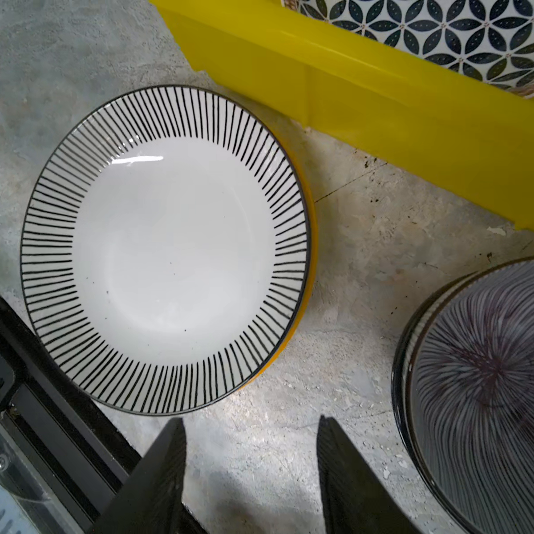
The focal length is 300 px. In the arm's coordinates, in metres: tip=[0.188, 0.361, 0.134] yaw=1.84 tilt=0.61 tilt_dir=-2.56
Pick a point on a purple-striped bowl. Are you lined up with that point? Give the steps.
Purple-striped bowl: at (531, 388)
Where the gripper would land, going straight down: (283, 356)
Gap right in the picture ≈ 0.130 m
Gap up in the picture ≈ -0.004 m
Picture right, in the arm's axes = (cos(yaw), sin(yaw)) = (cos(1.84), sin(1.84)) = (-0.266, 0.964)
Picture up, in the arm's axes = (-sin(yaw), cos(yaw)) = (-0.964, -0.266)
Move = gap right × picture right + gap up × picture up = 0.130 × (-0.266, 0.964) + (-0.004) × (-0.964, -0.266) = (-0.031, 0.126) m
Target = tip + move = (0.188, 0.361) + (-0.031, 0.126) = (0.157, 0.487) m
Distance to move = √((-0.031)² + 0.126²) = 0.130 m
Lined up (within 0.02 m)? 0.130 ≥ 0.02, so no
